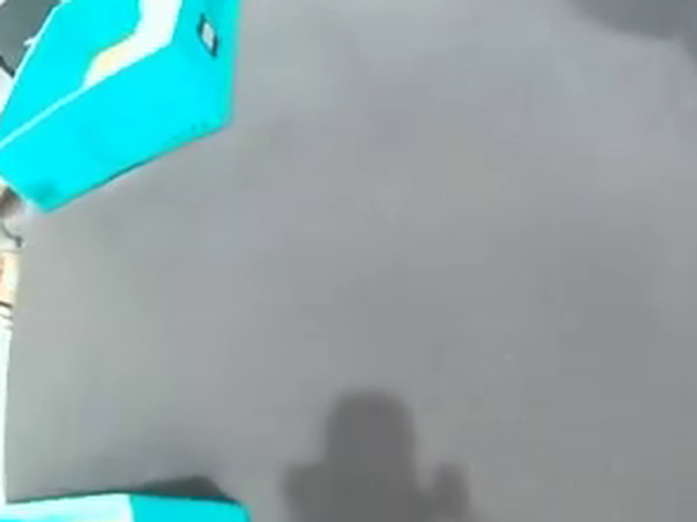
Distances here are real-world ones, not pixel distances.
Going straight from the spot at pixel <653, 393> to the spot at pixel <180, 464> covers 38.7 cm.
The actual distance between the spot at pixel <476, 138> and the spot at pixel <237, 402> is close to 32.1 cm.
Of the spot at pixel <180, 464> and the spot at pixel <313, 128>, the one with the larger depth is the spot at pixel <313, 128>.
The depth of the spot at pixel <537, 12> exceeds that of the spot at pixel <315, 350> by 13.1 cm.
